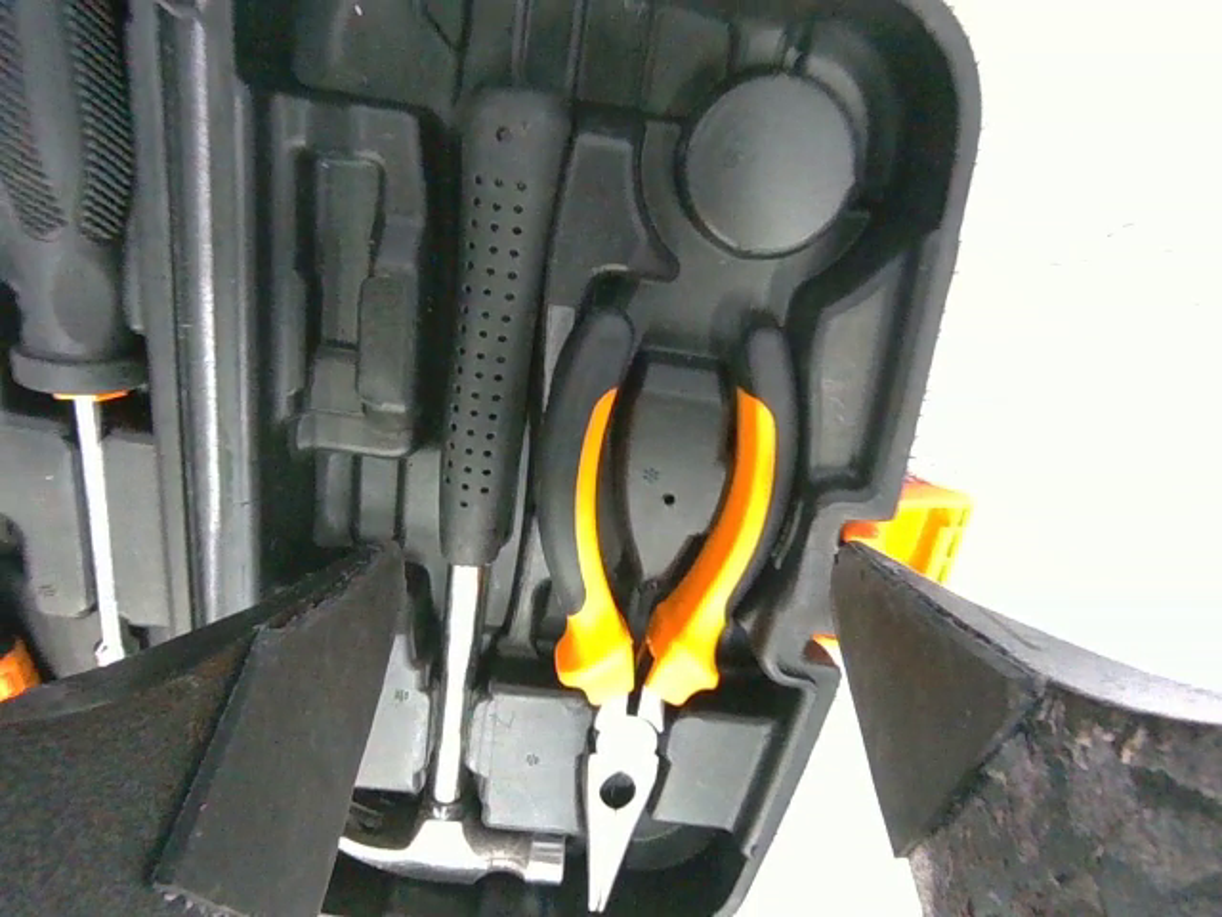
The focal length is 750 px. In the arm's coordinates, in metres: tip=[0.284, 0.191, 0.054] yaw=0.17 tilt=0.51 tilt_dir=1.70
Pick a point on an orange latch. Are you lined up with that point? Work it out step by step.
Orange latch: pixel (919, 526)
Spot straight below the gripper: (612, 504)
Gap right in the image ≈ 0.081 m
Gap up in the image ≈ -0.014 m
Image right, in the arm's axes = (cos(yaw), sin(yaw)) = (cos(0.17), sin(0.17)) = (0.986, 0.169)
Image up, in the arm's axes = (-sin(yaw), cos(yaw)) = (-0.169, 0.986)
Move = gap right × image right + gap up × image up = 0.081 × (0.986, 0.169) + (-0.014) × (-0.169, 0.986) = (0.082, 0.000) m
New position = tip + move = (0.284, 0.191) + (0.082, 0.000) = (0.366, 0.191) m
Length of the move = √(0.082² + 0.000²) = 0.082 m
Lined up (within 0.02 m)? 0.082 ≥ 0.02, so no
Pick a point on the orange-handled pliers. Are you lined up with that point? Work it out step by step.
Orange-handled pliers: pixel (701, 604)
Spot straight below the gripper: (612, 504)
Gap right in the image ≈ 0.020 m
Gap up in the image ≈ -0.023 m
Image right, in the arm's axes = (cos(yaw), sin(yaw)) = (cos(0.17), sin(0.17)) = (0.986, 0.169)
Image up, in the arm's axes = (-sin(yaw), cos(yaw)) = (-0.169, 0.986)
Move = gap right × image right + gap up × image up = 0.020 × (0.986, 0.169) + (-0.023) × (-0.169, 0.986) = (0.024, -0.019) m
New position = tip + move = (0.284, 0.191) + (0.024, -0.019) = (0.308, 0.172) m
Length of the move = √(0.024² + (-0.019)²) = 0.031 m
Lined up (within 0.02 m)? 0.031 ≥ 0.02, so no
